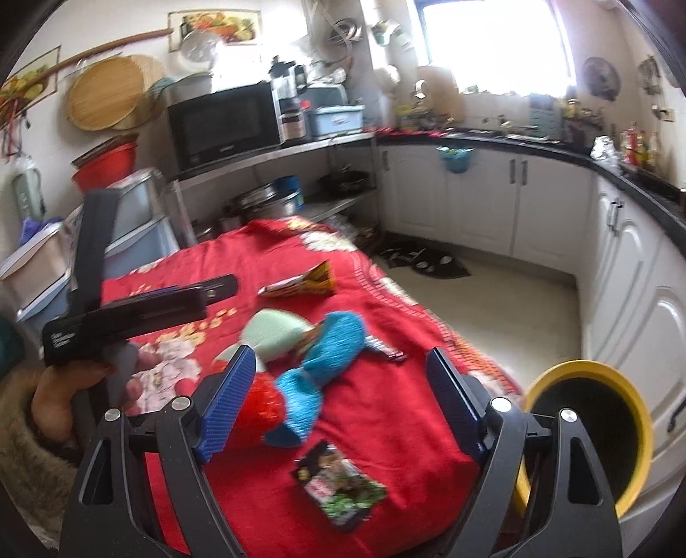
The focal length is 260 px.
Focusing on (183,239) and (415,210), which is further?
(415,210)

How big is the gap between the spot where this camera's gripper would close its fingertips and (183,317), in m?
0.094

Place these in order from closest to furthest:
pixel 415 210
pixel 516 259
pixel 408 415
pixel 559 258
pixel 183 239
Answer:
pixel 408 415
pixel 183 239
pixel 559 258
pixel 516 259
pixel 415 210

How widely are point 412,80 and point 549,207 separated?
4.365ft

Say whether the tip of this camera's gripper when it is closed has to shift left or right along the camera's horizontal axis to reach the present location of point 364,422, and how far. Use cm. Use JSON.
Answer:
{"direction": "right", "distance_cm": 2.2}

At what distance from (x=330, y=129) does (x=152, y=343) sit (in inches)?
50.83

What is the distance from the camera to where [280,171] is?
1.428 metres

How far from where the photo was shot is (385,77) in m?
1.401

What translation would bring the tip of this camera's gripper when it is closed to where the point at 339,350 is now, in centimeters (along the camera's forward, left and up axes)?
(13.6, 0.3, -3.3)

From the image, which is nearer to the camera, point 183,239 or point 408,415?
point 408,415

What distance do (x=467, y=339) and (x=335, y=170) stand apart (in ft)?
4.496

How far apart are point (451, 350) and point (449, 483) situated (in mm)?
163

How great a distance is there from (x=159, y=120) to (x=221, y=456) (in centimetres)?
127.8

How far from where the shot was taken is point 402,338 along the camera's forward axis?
32.1cm

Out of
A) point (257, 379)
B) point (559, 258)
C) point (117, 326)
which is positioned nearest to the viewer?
point (117, 326)

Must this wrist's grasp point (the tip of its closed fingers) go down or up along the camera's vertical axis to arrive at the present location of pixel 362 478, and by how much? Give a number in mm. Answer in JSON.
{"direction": "down", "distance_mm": 121}

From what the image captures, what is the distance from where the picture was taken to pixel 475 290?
4.105ft

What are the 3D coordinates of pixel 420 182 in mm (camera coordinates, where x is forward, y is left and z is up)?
(1406, -461, 579)

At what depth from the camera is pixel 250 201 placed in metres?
1.113

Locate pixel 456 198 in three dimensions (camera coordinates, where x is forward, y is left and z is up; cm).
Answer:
(131.7, -64.3, 46.7)

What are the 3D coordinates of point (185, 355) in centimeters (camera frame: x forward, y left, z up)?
(33.1, 23.0, -10.8)

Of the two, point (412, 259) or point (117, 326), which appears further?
point (412, 259)

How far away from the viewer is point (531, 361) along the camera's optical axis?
817 mm

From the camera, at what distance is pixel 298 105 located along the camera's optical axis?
99.9 centimetres

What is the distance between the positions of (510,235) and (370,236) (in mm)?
840

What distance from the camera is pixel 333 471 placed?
0.570ft

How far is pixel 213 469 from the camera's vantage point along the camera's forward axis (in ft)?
0.625
